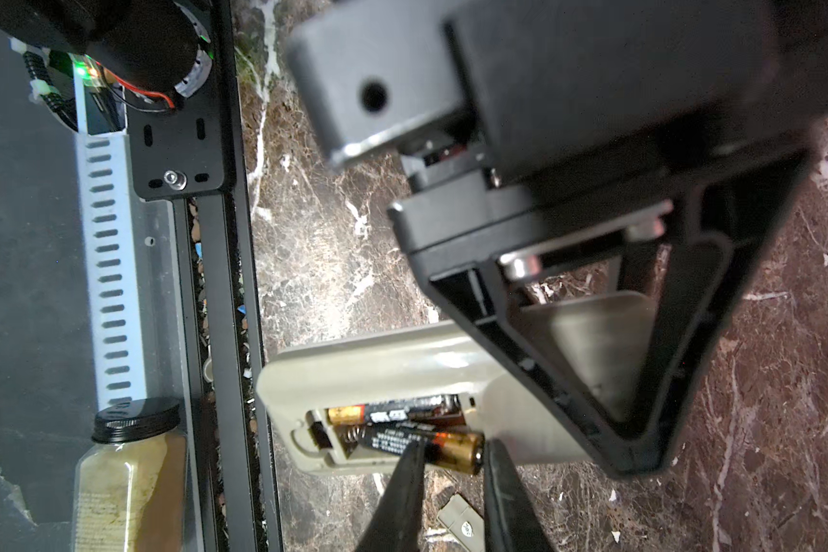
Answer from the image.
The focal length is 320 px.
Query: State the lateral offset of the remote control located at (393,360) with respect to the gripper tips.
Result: Left 1.6 centimeters.
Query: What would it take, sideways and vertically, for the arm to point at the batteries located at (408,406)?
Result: Left 1.2 centimeters, up 0.9 centimeters.
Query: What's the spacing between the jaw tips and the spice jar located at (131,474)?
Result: 23.9 centimeters.
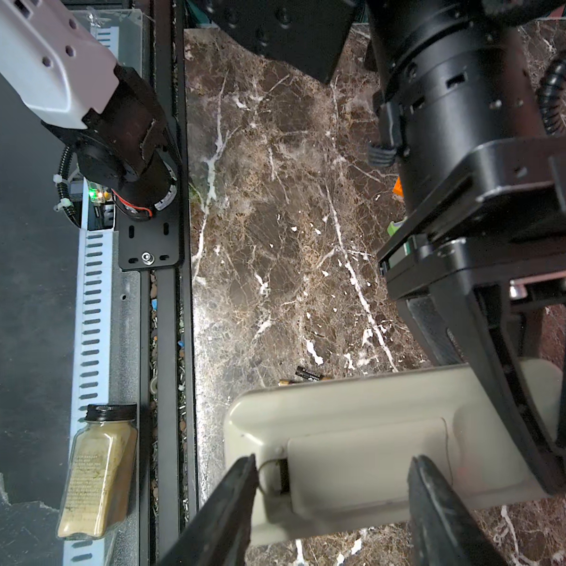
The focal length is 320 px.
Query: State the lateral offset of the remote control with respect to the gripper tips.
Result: Right 1.5 centimeters.
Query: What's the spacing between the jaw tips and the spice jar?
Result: 30.5 centimeters.
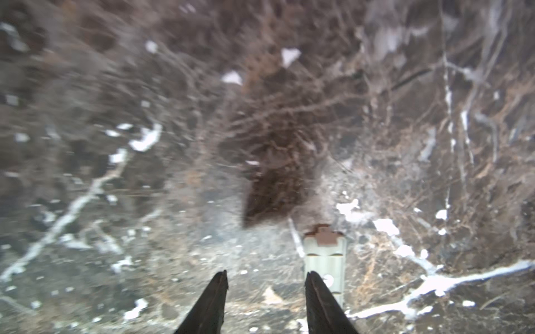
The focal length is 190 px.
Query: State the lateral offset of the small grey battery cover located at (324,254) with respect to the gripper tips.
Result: Right 3.8 centimeters.
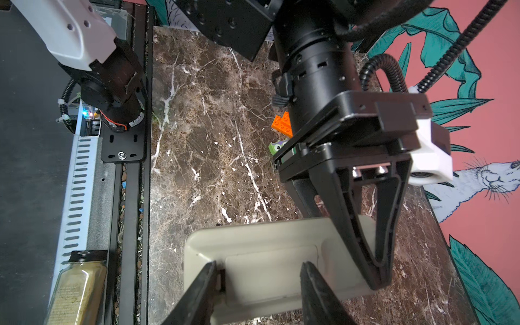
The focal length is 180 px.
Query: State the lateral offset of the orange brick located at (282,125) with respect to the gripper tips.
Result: Right 6.6 centimeters.
